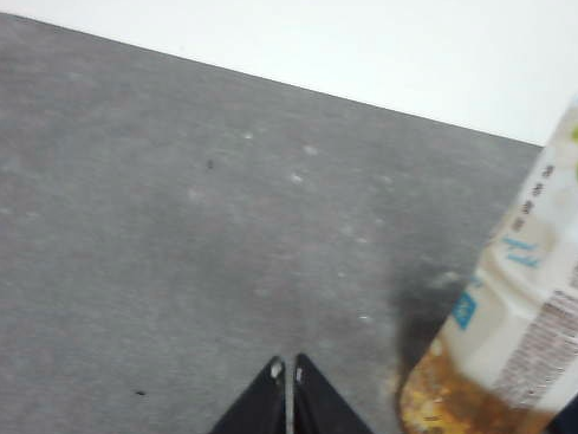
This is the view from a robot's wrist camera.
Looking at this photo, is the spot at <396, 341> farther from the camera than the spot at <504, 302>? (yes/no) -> Yes
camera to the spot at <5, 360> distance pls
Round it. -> 0.25 metres
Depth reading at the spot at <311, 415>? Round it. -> 0.09 metres
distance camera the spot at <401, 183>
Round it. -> 0.53 metres
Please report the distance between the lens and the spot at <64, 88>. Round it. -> 0.52 metres
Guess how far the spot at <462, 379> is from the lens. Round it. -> 0.24 metres
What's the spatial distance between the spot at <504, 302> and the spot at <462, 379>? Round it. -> 0.04 metres
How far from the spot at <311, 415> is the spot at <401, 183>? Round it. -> 0.46 metres
